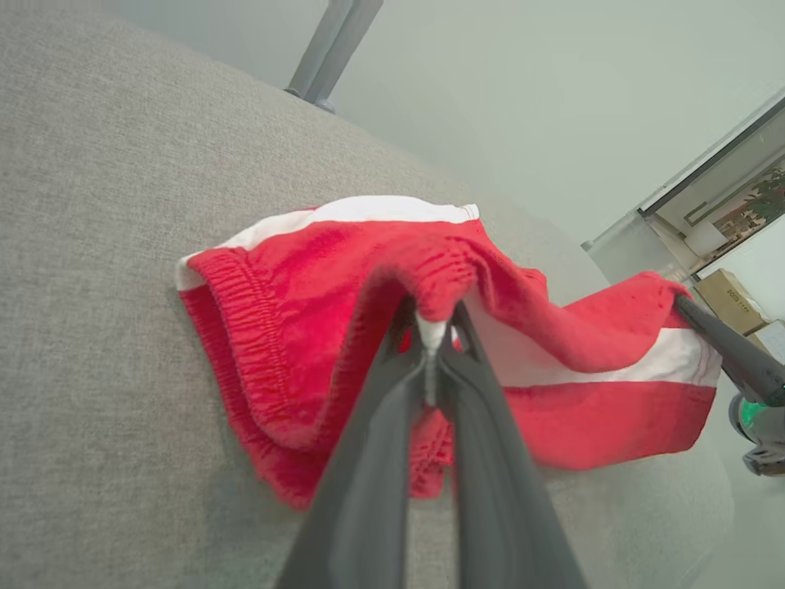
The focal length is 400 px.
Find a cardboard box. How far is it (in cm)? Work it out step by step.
Pixel: (724, 295)
Edge pixels: (708, 275), (753, 330)
Span in the image = √((753 - 708)² + (330 - 275)²) = 71 px
Physical span ≈ 50.5 cm
Distance from the camera = focal length · physical span / span in the image = 400 · 50.5 / 71 = 284.5 cm
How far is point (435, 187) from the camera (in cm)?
39.8
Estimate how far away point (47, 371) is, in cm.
12.7
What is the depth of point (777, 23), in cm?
72.8
